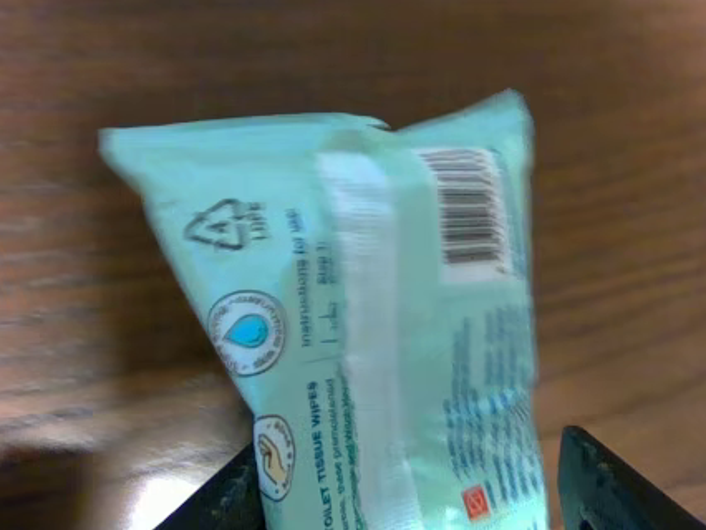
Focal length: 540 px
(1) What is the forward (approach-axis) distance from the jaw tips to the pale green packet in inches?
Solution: 0.4 inches
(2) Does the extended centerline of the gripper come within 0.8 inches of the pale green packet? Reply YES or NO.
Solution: NO
